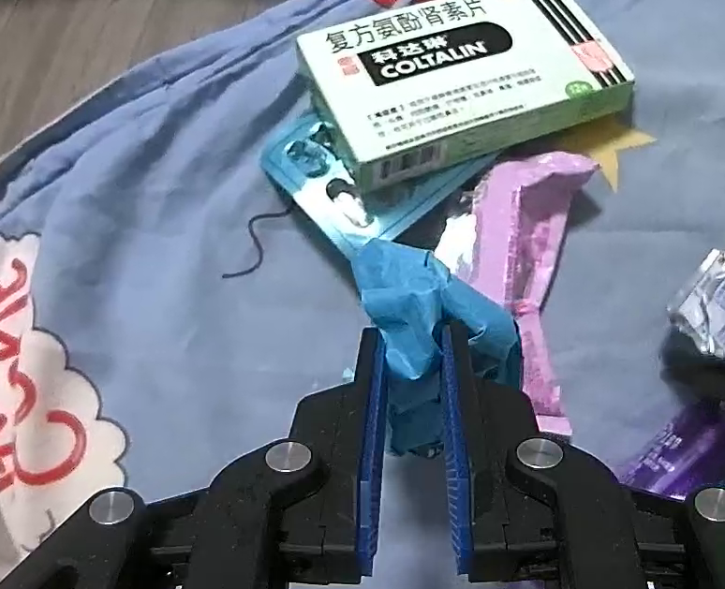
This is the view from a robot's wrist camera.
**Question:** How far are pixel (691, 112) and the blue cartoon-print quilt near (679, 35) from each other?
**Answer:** 1.9 inches or so.

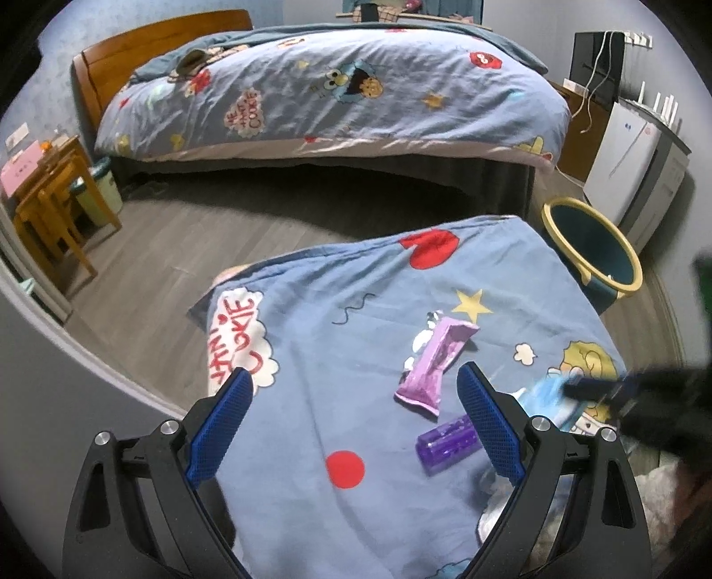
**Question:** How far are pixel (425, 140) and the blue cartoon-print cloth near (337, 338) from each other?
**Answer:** 17.8 inches or so.

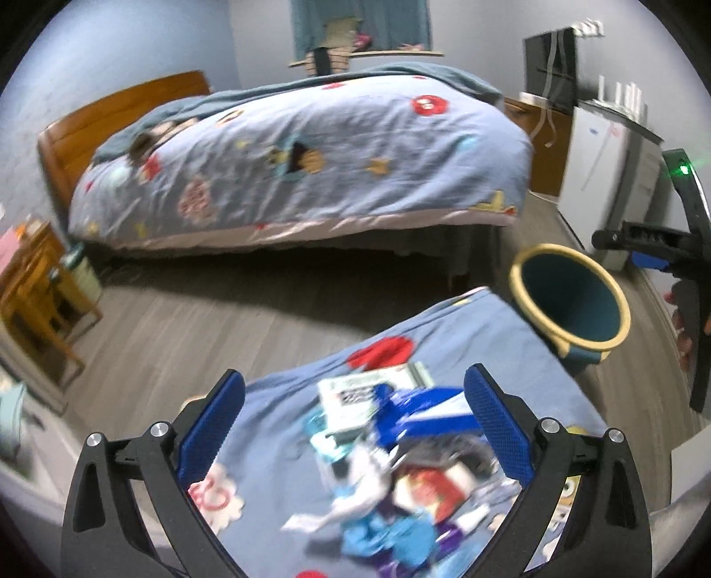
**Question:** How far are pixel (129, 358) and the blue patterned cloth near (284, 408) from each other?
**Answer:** 29.8 inches or so.

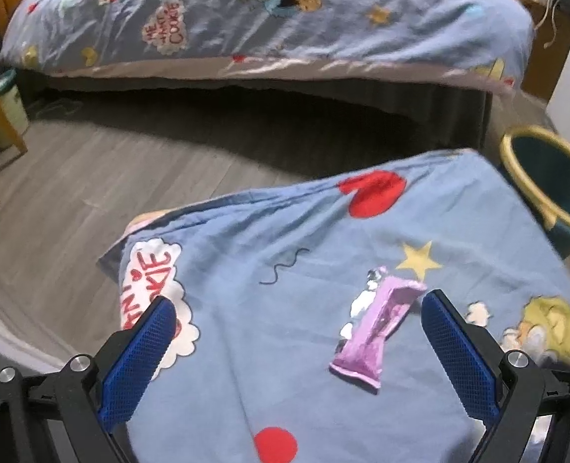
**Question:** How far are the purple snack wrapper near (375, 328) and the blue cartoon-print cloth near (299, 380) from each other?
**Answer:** 3.1 inches or so.

